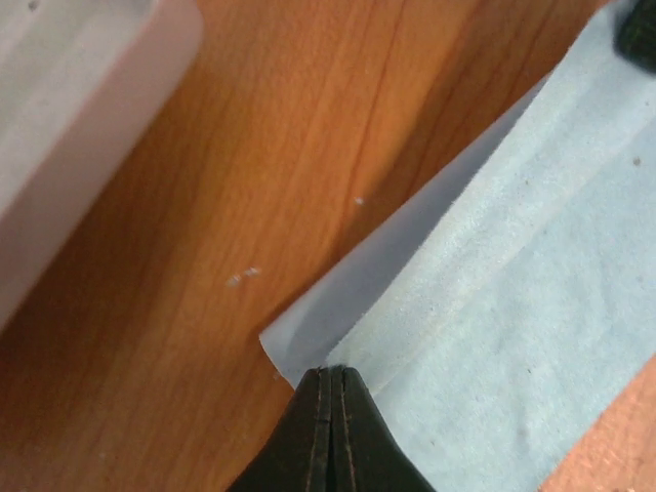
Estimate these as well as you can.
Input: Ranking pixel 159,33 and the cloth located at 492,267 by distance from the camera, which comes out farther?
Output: the cloth located at 492,267
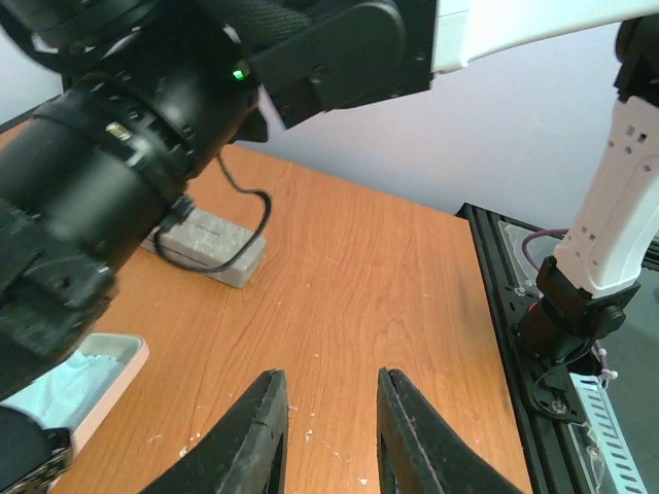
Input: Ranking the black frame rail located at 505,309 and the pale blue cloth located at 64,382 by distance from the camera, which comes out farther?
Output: the black frame rail
